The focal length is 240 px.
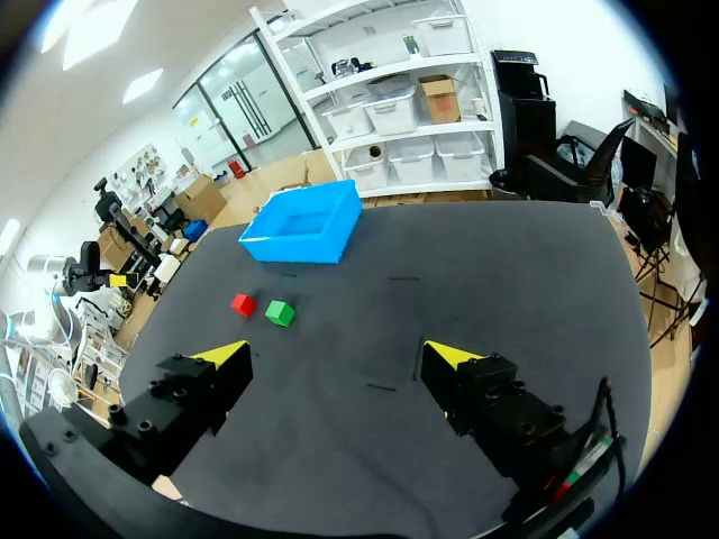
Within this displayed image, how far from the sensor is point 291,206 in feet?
1.844

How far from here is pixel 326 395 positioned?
0.263m

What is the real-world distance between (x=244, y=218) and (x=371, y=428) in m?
2.718

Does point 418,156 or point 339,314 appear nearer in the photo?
point 339,314

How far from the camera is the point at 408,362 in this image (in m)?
0.257

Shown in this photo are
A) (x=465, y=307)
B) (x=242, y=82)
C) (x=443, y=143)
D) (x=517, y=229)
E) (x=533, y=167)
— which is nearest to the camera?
(x=465, y=307)

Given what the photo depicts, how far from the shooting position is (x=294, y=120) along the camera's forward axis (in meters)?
3.101

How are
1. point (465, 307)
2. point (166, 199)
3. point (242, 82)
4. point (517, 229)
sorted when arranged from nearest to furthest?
1. point (465, 307)
2. point (517, 229)
3. point (242, 82)
4. point (166, 199)

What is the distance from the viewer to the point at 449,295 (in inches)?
11.52

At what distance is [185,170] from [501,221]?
5.116 m

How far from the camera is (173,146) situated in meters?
3.457

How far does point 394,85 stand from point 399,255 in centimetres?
134.0

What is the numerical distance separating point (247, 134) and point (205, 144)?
3.676ft

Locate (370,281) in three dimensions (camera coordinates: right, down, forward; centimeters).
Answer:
(3.7, 2.9, 36.4)

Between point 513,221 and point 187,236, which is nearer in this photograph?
point 513,221

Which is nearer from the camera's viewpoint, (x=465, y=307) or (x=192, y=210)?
(x=465, y=307)

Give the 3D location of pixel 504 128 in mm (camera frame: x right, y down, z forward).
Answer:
(977, -825, 1046)

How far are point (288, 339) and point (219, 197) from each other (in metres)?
3.681

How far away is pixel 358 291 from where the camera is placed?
0.359 m

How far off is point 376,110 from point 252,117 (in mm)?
3072

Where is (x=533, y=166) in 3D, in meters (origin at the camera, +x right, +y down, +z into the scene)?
(0.734, -0.376, 0.662)

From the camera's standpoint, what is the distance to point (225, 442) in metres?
0.247

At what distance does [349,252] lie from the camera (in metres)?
0.425
